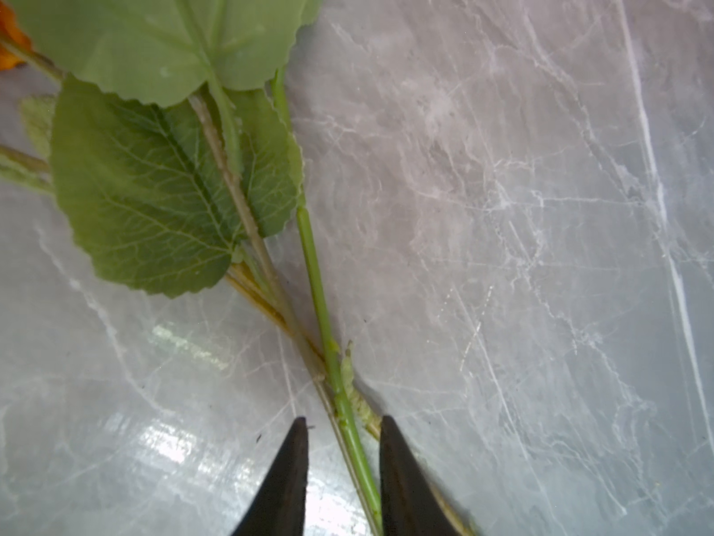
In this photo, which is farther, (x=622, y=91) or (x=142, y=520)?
(x=622, y=91)

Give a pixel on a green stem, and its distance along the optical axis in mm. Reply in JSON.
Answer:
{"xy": [316, 286], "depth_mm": 128}

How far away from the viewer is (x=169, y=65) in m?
0.082

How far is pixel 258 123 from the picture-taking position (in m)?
0.097

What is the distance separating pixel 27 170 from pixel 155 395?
0.091 meters

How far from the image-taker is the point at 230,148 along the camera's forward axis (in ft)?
0.305

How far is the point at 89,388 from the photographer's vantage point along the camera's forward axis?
111 mm

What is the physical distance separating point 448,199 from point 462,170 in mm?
15

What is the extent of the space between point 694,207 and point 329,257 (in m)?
0.207

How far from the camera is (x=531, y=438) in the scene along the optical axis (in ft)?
0.506

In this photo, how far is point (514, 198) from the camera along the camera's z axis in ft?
0.493

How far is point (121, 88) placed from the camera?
80 mm

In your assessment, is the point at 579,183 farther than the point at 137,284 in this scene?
Yes

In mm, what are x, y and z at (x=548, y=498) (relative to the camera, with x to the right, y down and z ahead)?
(96, 108, 157)

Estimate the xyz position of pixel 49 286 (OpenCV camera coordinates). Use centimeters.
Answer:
(-11.6, 0.7, 10.8)

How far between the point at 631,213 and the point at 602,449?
0.383 feet

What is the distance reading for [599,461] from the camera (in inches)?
6.43

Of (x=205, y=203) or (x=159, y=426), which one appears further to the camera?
(x=159, y=426)
